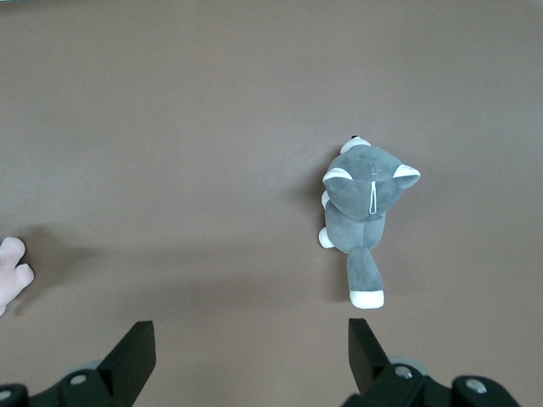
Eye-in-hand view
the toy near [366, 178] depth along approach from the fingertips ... 308mm
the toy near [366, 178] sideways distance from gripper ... right 146mm
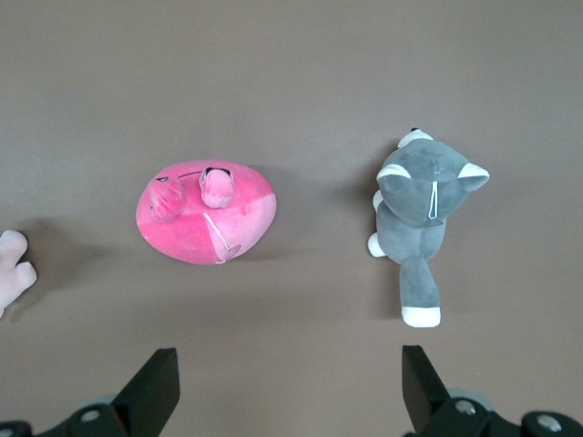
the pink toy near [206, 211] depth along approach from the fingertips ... 301mm
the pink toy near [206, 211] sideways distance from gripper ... left 119mm
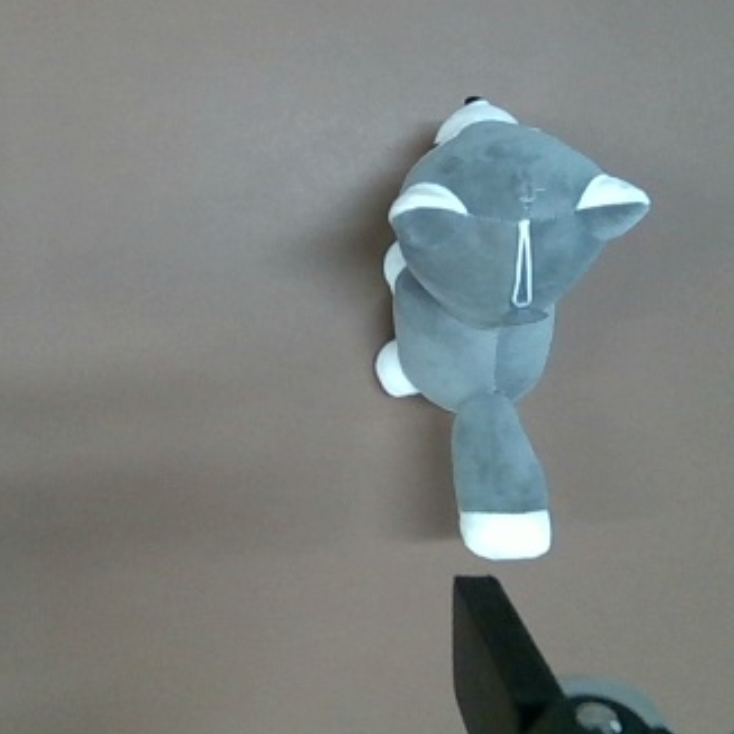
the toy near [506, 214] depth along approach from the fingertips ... 302mm
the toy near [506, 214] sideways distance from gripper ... right 146mm
